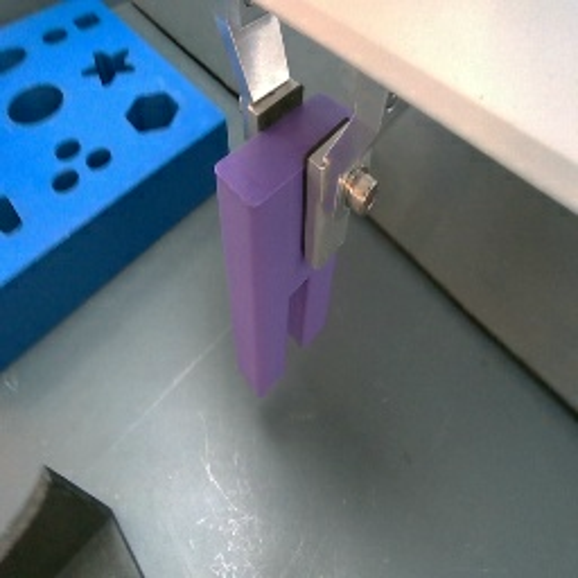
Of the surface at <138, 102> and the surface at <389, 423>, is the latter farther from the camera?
no
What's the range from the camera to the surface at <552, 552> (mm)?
I'd say 205mm.
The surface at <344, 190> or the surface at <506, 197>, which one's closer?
Should be the surface at <344, 190>.
